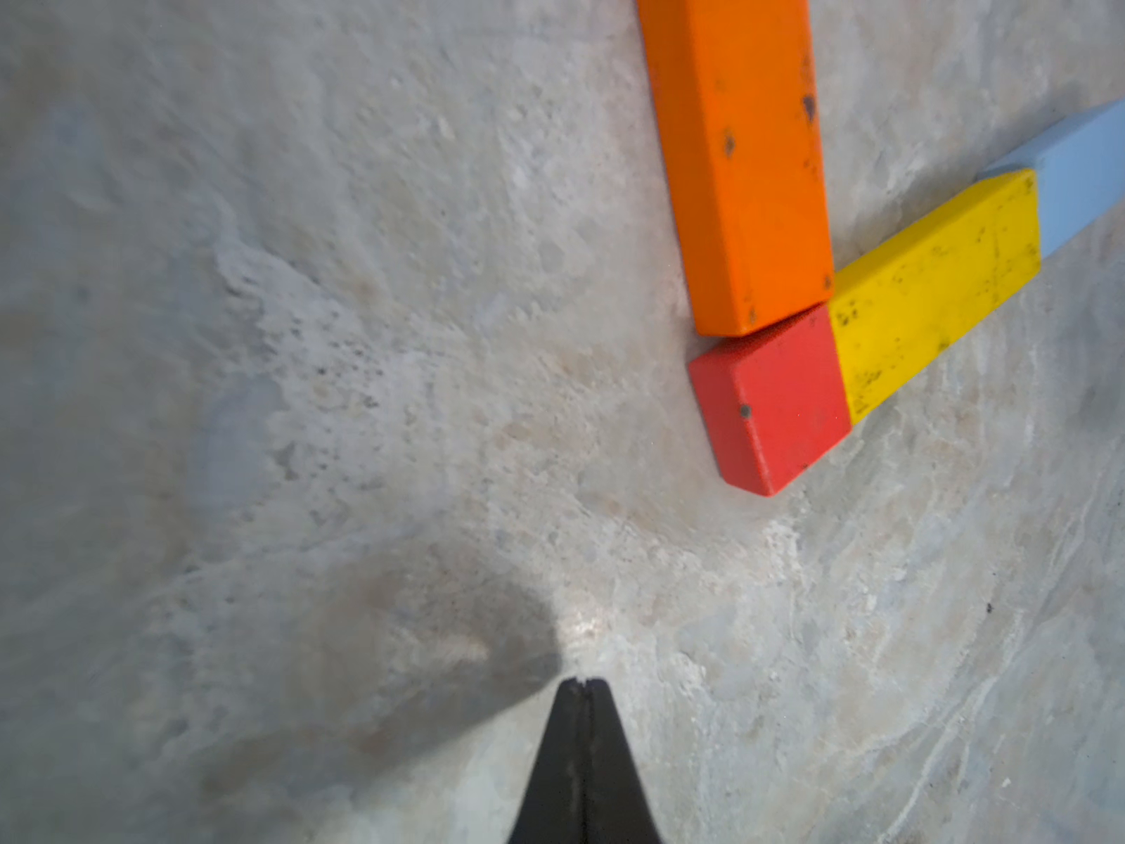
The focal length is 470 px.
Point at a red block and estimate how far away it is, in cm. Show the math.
Position in the image: (770, 398)
Opposite edges: (707, 428), (843, 385)
Size in the image = sqrt((843 - 707)^2 + (428 - 385)^2) = 143 px
Actual size ≈ 3.3 cm
Distance from the camera = focal length * actual size / size in the image = 470 * 3.3 / 143 = 10.8 cm
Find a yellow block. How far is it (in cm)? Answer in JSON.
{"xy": [936, 292], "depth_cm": 12.0}
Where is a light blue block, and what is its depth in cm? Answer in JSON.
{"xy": [1081, 175], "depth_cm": 14.5}
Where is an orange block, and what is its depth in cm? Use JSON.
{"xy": [747, 167], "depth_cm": 8.8}
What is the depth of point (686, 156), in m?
0.09
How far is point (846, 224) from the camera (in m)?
0.12
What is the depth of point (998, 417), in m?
0.17
